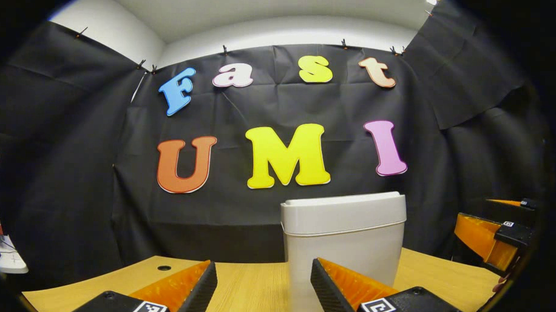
Along the camera's viewing axis, pixel (157, 211) is 68.2 centimeters out.
The estimated depth of pixel (212, 215) from the camera is 68.9 centimeters.
Of the white desktop garbage bin at (344, 250) and pixel (146, 276), the one nearer the lens is the white desktop garbage bin at (344, 250).
The vector from pixel (212, 215) to the white desktop garbage bin at (344, 250) has a length of 61.4 centimeters.
The estimated distance from pixel (157, 211) to pixel (146, 276) is 37.3 centimeters.
